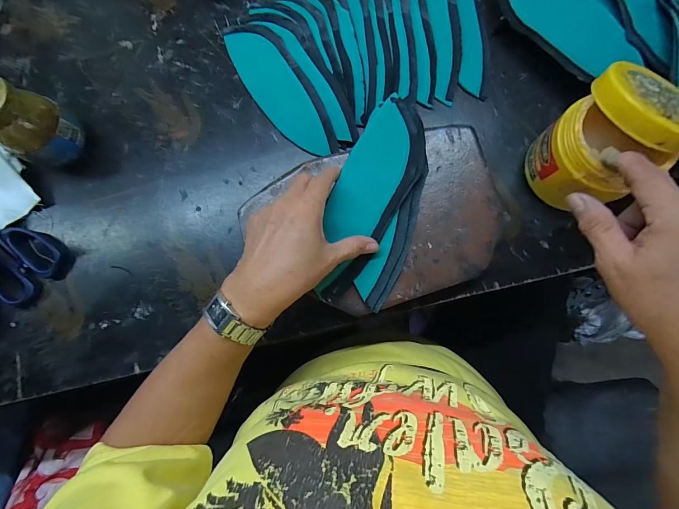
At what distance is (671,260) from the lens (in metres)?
0.198

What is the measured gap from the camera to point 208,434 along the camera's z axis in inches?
11.91

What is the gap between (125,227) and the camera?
372 millimetres

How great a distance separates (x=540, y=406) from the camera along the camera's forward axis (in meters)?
0.432

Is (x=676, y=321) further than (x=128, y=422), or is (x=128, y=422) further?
(x=128, y=422)

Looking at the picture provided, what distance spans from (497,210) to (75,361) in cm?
48.9

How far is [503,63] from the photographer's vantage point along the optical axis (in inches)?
14.88

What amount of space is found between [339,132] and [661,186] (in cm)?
28.0

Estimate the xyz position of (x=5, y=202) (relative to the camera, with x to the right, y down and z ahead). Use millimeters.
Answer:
(-382, -60, 364)

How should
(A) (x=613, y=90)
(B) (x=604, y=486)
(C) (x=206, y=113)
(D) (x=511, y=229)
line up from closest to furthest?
(A) (x=613, y=90)
(D) (x=511, y=229)
(C) (x=206, y=113)
(B) (x=604, y=486)

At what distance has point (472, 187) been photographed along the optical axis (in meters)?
0.339

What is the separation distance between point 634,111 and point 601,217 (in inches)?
3.52

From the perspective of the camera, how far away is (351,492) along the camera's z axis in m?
0.173

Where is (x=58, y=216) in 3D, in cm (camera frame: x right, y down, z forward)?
(-33.5, -4.5, 37.9)

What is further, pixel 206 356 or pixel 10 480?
pixel 10 480

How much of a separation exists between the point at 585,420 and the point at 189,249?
2.136 ft

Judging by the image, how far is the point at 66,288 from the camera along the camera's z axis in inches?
14.45

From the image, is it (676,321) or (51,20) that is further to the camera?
(51,20)

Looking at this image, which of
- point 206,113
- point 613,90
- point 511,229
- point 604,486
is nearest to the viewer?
point 613,90

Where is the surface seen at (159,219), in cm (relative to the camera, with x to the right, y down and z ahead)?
(-21.1, -4.1, 37.2)

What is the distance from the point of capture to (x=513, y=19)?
1.181 ft

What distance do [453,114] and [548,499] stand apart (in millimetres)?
359

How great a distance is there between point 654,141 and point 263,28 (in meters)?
0.412
